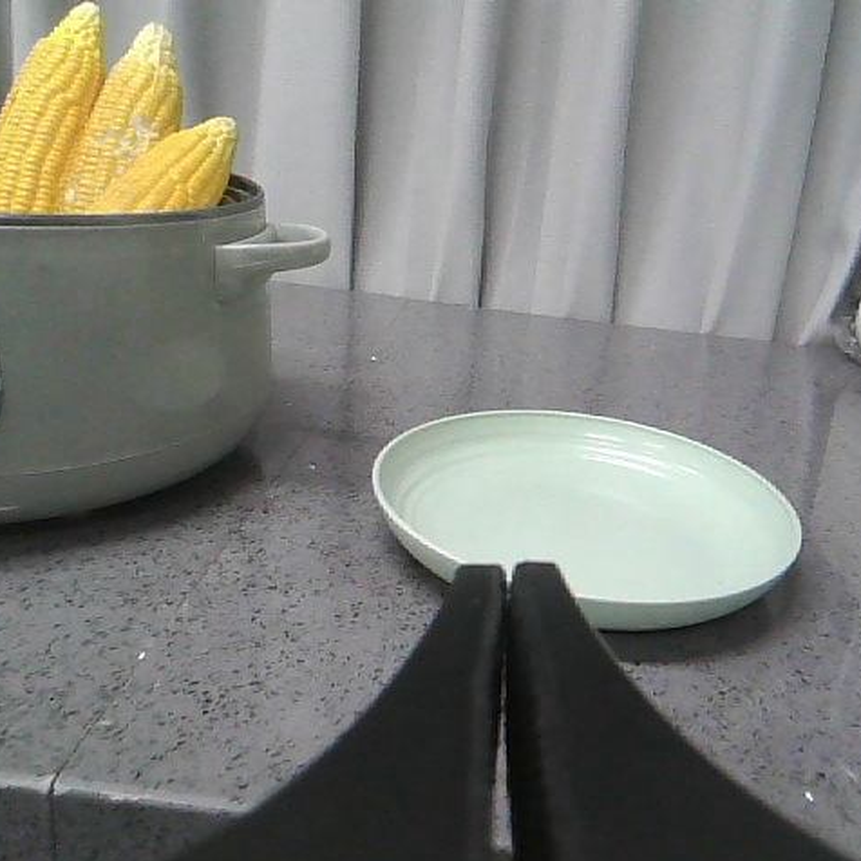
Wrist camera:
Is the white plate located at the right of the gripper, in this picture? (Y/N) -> Y
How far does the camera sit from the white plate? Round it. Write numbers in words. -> forty-three centimetres
